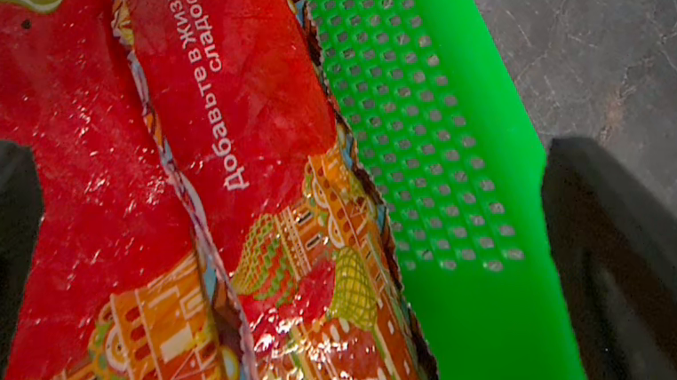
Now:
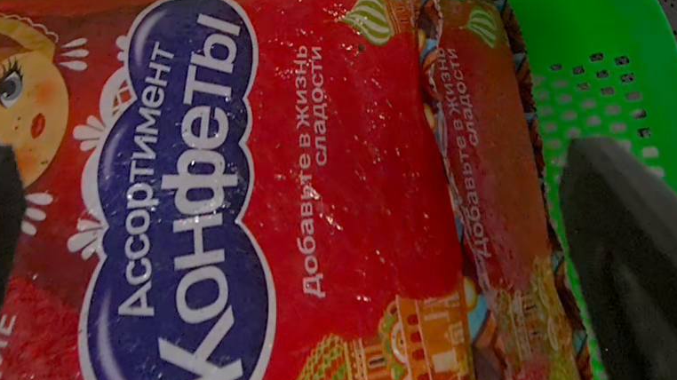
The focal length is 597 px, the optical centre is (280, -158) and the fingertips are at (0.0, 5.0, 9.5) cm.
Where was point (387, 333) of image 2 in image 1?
[100, 345]
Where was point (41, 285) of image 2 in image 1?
out of view
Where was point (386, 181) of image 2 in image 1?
[85, 167]
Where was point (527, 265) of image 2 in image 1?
[299, 170]
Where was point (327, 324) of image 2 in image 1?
[17, 373]
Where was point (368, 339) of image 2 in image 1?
[74, 365]
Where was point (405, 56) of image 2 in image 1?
[89, 11]
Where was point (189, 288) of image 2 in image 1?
out of view
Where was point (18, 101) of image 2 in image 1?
out of view
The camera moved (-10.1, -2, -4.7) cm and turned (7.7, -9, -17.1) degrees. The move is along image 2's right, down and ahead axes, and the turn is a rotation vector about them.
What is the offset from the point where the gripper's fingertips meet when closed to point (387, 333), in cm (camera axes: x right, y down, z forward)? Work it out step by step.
Match in image 1: (100, 345)
Lens distortion: small
Corrected for the turn = (100, 345) rotated by (-7.7, 9, 17.1) degrees = (22, 393)
Disparity in x = 22 - 387 = -365 px
Pixels from centre = 22 - 280 = -258 px
Depth = (focal length × move right - pixels from centre × move ahead) / disparity = (597 × (-10.1) - (-258) × (-4.7)) / (-365) = (-6029.7 - 1212.6) / (-365) = -7242.3 / (-365) = 19.8 cm
Right of the camera ≈ 3.5 cm
Down from the camera ≈ 15.3 cm
From the fingertips = (right, down, depth) - fingertips = (3.5, 15.3, 19.8) - (0.0, 5.0, 9.5) = (3.5, 10.3, 10.3) cm
Between the fingers? no
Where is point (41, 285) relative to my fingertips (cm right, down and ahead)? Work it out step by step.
Match in image 1: out of view, so can't triangulate
Estimated depth ≈ 18.5 cm
Right of the camera ≈ -7.5 cm
Down from the camera ≈ 12.9 cm
From the fingertips = (right, down, depth) - fingertips = (-7.5, 12.9, 18.5) - (0.0, 5.0, 9.5) = (-7.5, 7.9, 9.0) cm
Between the fingers? no
